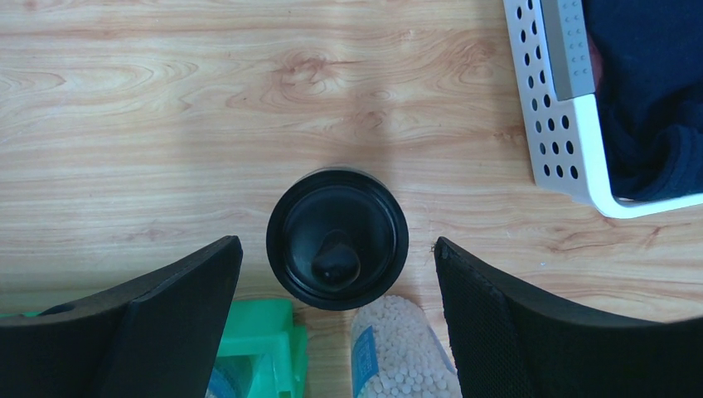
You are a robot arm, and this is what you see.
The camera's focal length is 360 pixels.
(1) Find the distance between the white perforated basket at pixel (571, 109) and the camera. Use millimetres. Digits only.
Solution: 178
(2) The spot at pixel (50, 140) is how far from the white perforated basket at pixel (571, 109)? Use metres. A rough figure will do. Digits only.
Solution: 0.33
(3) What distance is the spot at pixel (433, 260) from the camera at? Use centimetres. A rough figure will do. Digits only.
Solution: 27
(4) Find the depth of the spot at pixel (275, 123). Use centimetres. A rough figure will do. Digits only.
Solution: 25
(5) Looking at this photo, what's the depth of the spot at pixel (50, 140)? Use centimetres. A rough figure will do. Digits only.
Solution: 25
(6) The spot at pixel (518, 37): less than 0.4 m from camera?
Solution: Yes
